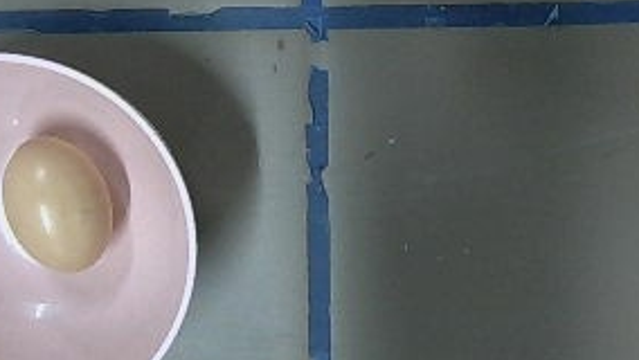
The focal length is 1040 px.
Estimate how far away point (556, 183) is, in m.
0.46
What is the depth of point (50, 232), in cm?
42.5
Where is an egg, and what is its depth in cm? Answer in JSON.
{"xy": [61, 205], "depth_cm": 42.5}
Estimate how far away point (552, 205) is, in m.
0.46
